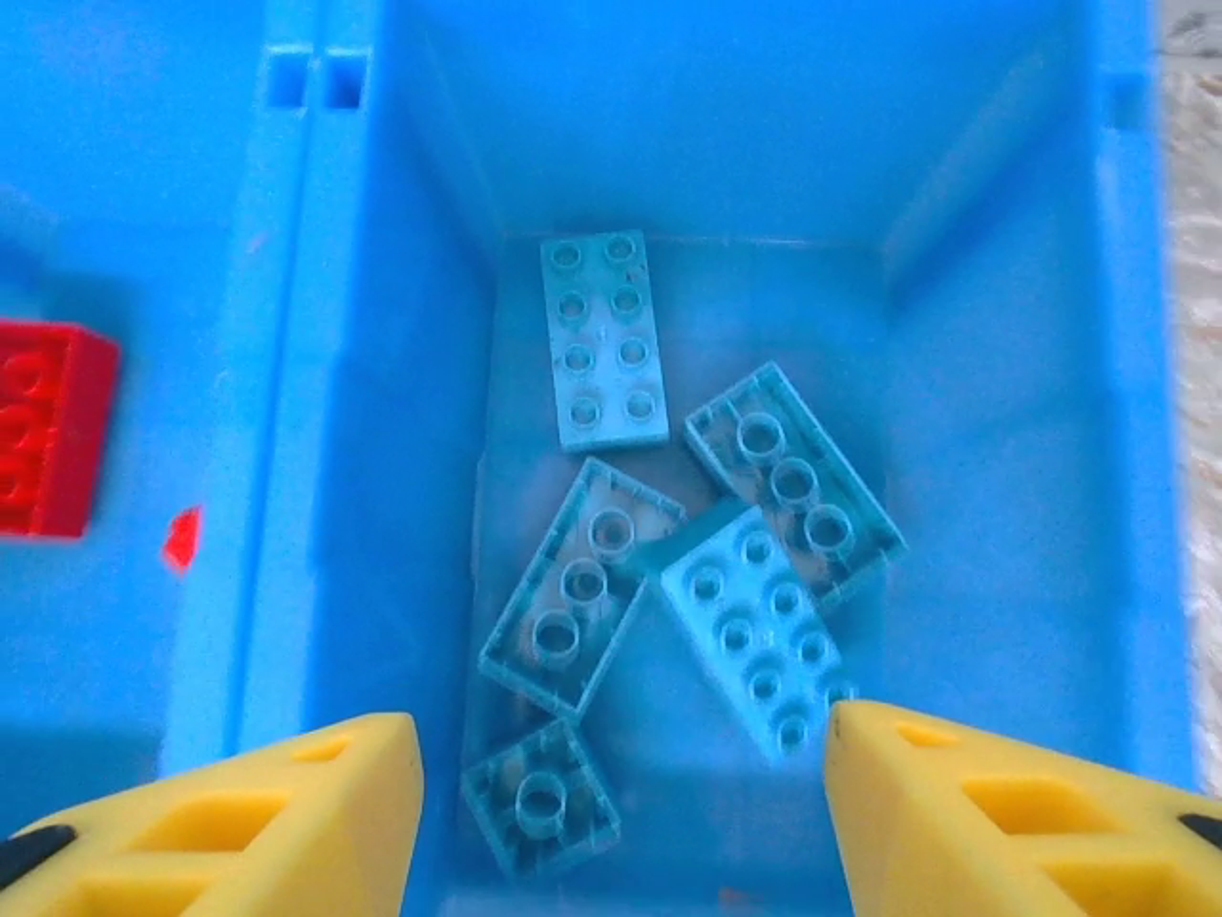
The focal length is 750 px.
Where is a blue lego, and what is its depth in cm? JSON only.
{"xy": [596, 276], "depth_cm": 22.0}
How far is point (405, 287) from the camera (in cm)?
15.8
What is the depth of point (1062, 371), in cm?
13.9
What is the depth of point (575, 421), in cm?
21.4
